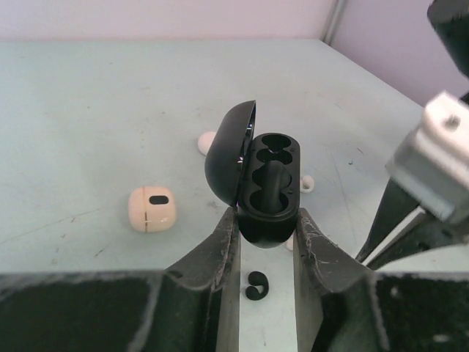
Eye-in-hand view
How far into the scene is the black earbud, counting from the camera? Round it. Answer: 30 cm.
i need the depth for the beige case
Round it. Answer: 31 cm.
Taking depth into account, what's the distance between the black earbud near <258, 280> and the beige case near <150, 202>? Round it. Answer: 13 cm.
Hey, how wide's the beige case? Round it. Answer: 4 cm.
